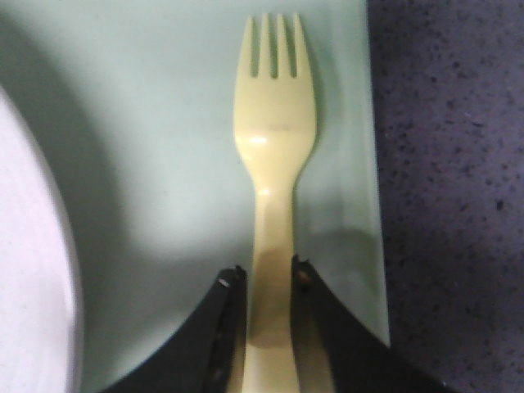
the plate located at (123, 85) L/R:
left
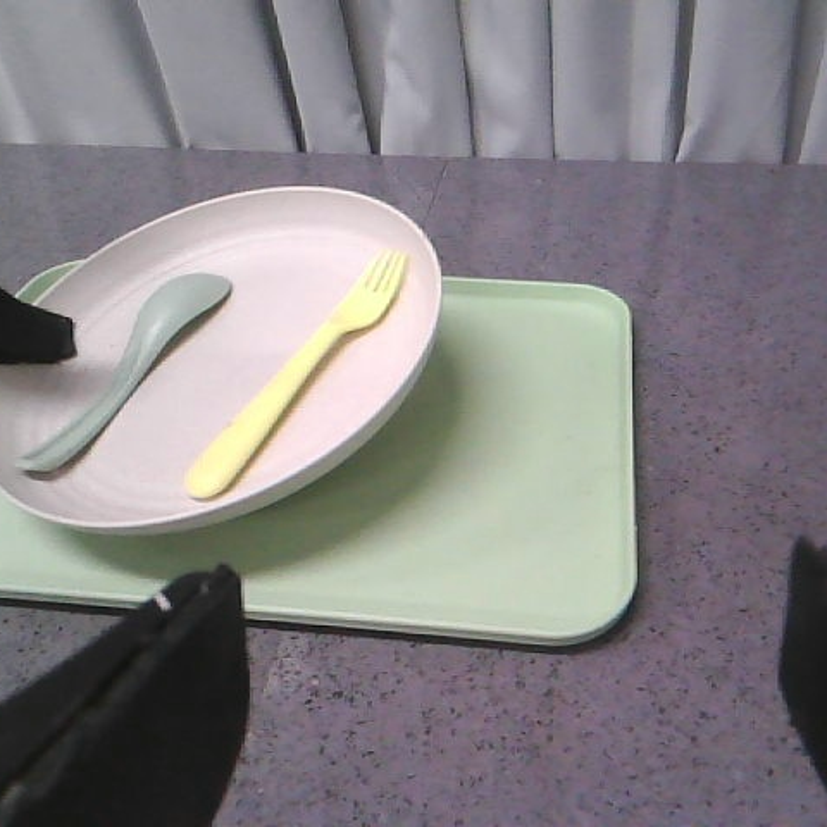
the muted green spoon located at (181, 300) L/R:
left
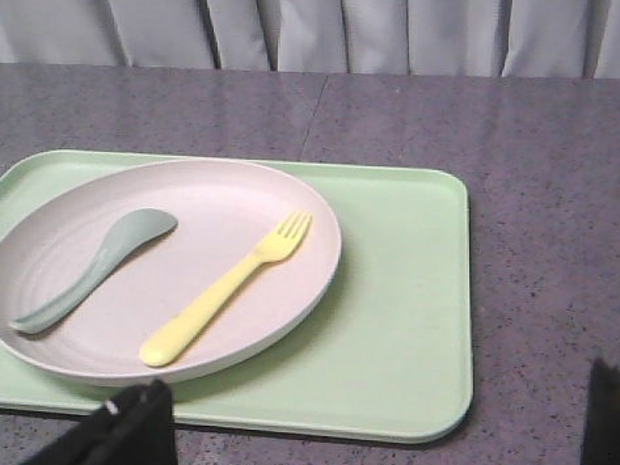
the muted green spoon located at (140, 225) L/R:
left
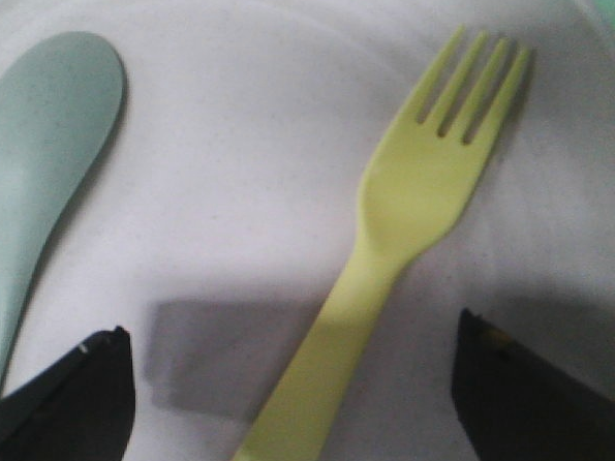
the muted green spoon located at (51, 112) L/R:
left
